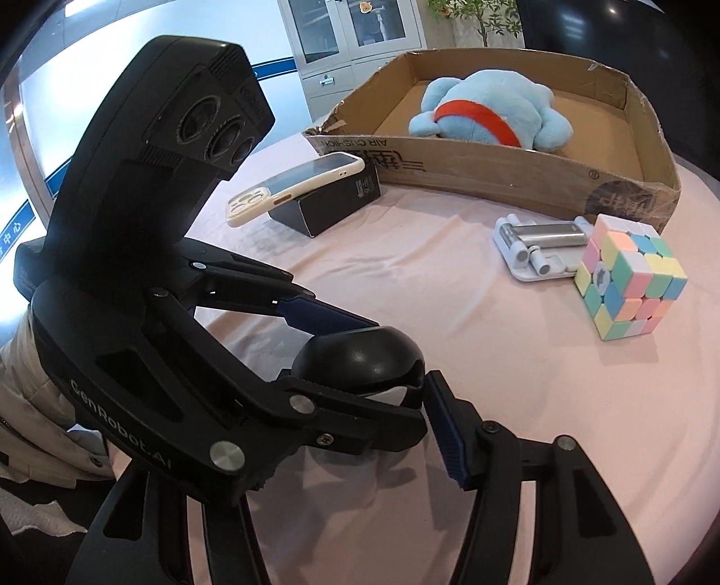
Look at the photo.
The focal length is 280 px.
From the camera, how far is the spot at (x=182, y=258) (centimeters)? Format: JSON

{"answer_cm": 11.2}

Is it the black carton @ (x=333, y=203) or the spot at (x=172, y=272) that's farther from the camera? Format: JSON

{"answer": "black carton @ (x=333, y=203)"}

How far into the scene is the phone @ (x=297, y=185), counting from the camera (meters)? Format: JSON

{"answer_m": 0.230}

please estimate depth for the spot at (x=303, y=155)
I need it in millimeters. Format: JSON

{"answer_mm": 520}

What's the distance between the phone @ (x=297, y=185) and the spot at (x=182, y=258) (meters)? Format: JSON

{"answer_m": 0.147}

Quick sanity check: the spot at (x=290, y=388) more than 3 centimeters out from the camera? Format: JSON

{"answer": true}

